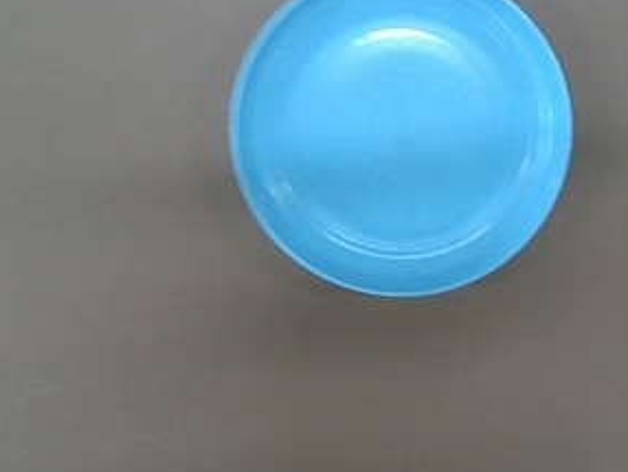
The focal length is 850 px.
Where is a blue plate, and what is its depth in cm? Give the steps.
Pixel: (402, 110)
Edge pixels: (281, 8), (520, 247)
Apparent span = √((520 − 281)² + (247 − 8)²) = 338 px
Real span ≈ 19.7 cm
Depth = focal length × real span ÷ apparent span = 850 × 19.7 ÷ 338 = 49.5 cm
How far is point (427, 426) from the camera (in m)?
0.560
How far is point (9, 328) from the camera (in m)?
0.547
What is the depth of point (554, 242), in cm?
53.2
